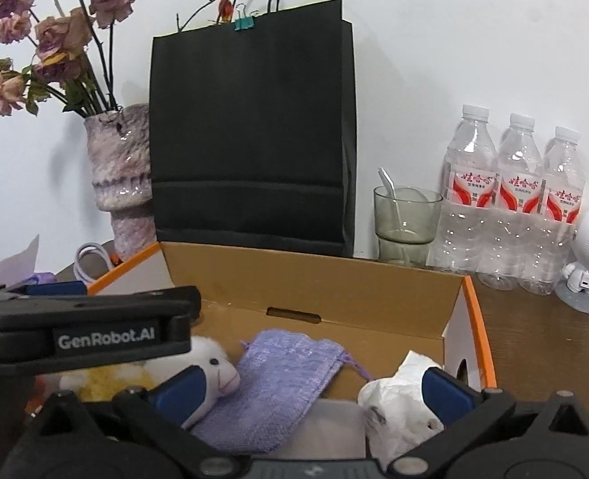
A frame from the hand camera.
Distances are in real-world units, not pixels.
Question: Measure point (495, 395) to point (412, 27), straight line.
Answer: 43.7 centimetres

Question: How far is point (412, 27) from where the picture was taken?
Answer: 34.9 centimetres

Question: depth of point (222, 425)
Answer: 18.6 centimetres

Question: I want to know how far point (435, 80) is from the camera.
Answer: 36.8 centimetres

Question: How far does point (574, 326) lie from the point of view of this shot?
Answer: 29.0 centimetres

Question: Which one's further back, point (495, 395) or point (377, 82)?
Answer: point (377, 82)

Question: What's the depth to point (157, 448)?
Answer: 5.7 centimetres

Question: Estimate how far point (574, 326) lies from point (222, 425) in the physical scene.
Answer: 40.9 centimetres

